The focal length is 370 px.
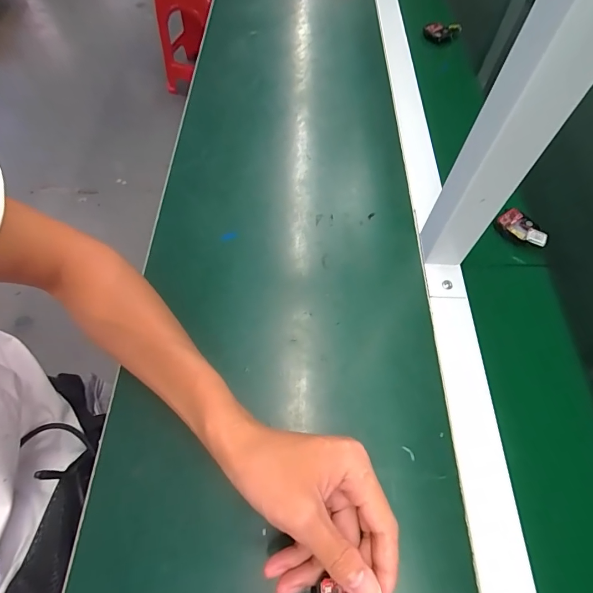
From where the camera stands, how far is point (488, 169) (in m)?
0.28

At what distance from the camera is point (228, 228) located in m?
0.41

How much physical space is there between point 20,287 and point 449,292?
1293 millimetres

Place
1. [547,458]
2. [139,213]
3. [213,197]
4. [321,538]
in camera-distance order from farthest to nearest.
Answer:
[139,213] > [213,197] > [547,458] > [321,538]

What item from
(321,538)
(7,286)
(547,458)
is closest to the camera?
(321,538)

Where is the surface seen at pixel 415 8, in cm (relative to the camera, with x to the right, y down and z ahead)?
(25.9, -62.8, 79.9)

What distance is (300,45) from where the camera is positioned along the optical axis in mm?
598

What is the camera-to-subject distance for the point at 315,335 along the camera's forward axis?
35.9 cm

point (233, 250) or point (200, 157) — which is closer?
point (233, 250)

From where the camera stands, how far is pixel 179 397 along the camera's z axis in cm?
27.3

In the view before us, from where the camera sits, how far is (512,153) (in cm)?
27.0

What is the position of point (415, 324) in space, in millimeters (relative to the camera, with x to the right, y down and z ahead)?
(118, 28, 364)

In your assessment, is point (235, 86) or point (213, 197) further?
point (235, 86)

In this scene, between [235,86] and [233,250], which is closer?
[233,250]

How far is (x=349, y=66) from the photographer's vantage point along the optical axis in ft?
1.81

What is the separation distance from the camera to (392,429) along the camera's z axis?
0.32 metres

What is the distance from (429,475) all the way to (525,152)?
26.0cm

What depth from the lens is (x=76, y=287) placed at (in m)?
0.31

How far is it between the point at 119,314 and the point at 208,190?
19.4 cm

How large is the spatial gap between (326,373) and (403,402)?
0.07 meters

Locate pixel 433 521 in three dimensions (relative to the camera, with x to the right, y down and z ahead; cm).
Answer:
(10.7, 17.5, 28.5)

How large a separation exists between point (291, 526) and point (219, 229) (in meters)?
0.30

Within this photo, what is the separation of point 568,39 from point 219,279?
0.33m
